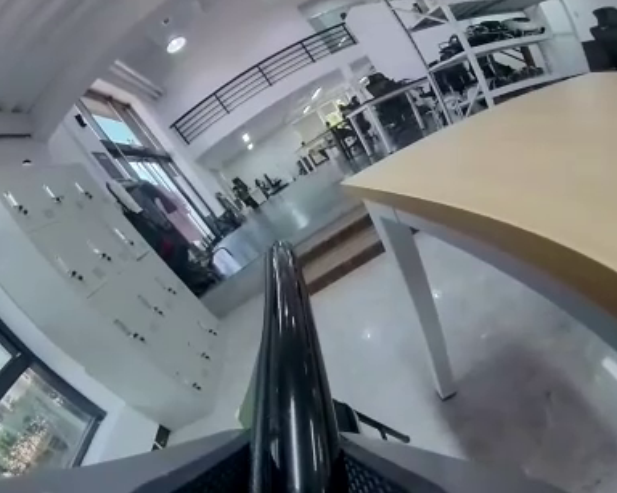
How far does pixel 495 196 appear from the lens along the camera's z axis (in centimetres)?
17.0

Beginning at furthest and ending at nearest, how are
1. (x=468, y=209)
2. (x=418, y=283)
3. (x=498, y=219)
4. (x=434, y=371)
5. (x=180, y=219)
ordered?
(x=180, y=219) > (x=434, y=371) > (x=418, y=283) > (x=468, y=209) > (x=498, y=219)

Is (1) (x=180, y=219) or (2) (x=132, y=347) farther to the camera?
(1) (x=180, y=219)

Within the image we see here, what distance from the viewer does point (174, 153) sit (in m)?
5.464

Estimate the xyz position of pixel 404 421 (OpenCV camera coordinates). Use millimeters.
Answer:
(345, 581, 669)

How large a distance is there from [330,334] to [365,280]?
465 mm

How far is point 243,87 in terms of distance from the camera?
18.269 ft

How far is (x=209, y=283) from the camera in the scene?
2.572 meters

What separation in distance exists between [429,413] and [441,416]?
40mm

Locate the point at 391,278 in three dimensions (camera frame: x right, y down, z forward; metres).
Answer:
(0.500, 0.181, 1.436)

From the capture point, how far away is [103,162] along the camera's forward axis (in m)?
2.487

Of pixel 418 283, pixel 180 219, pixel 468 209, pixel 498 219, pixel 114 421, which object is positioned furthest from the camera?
pixel 180 219

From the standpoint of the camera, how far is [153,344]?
1.129m

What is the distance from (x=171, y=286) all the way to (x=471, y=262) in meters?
1.950

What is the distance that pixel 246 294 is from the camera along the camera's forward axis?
2.370m

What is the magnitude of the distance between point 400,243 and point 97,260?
4.893 ft

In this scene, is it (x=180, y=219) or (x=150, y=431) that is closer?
(x=150, y=431)

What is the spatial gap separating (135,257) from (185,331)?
2.028ft

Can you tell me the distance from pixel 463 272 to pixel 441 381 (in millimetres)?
701

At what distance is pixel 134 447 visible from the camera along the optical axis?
2.940 ft

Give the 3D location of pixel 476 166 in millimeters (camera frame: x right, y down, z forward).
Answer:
(177, -93, 240)

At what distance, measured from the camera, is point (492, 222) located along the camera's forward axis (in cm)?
15.0

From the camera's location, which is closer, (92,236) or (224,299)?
(92,236)
